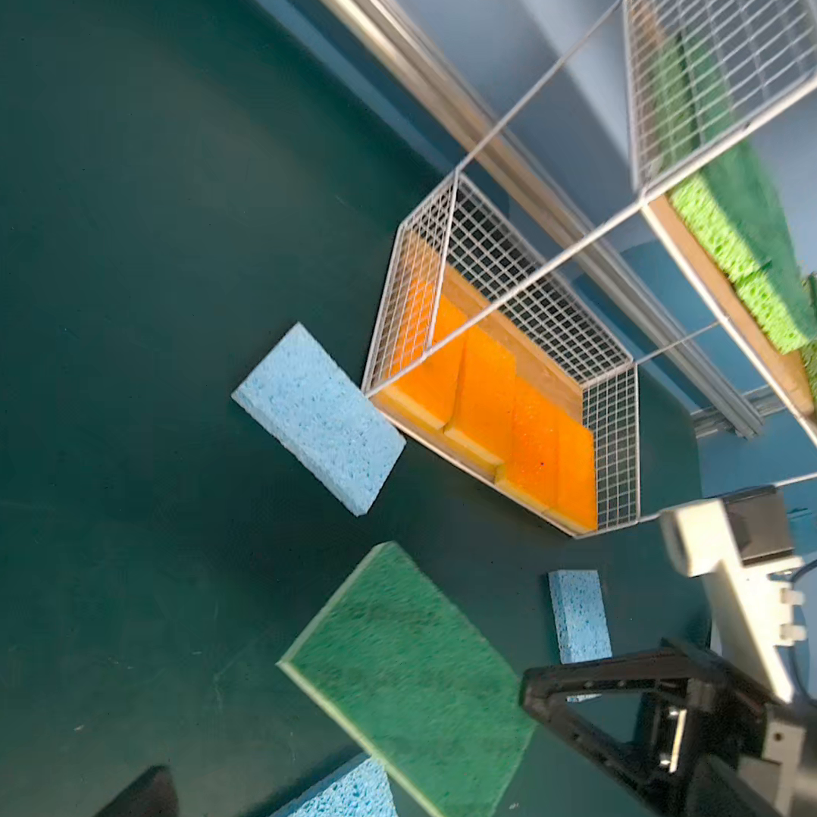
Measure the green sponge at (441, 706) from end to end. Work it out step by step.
Actual span ≈ 12.7 cm
Edge pixels: (331, 599), (512, 776)
Span in the image = sqrt((512 - 331)^2 + (776 - 599)^2) = 253 px
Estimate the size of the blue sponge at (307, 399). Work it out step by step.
Actual span ≈ 11.4 cm
Edge pixels: (264, 358), (386, 476)
Span in the image = sqrt((386 - 264)^2 + (476 - 358)^2) = 170 px
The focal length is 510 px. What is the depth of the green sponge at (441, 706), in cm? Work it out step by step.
Distance from the camera = focal length * actual span / span in the image = 510 * 12.7 / 253 = 25.6 cm
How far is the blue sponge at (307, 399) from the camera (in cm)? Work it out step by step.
Distance from the camera = focal length * actual span / span in the image = 510 * 11.4 / 170 = 34.2 cm
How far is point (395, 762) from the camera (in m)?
0.229
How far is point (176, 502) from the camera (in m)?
0.292
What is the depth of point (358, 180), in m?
0.448
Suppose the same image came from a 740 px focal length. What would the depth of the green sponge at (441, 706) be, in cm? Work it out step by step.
Distance from the camera = focal length * actual span / span in the image = 740 * 12.7 / 253 = 37.1 cm
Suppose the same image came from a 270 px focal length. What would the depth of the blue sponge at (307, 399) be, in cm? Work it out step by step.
Distance from the camera = focal length * actual span / span in the image = 270 * 11.4 / 170 = 18.1 cm
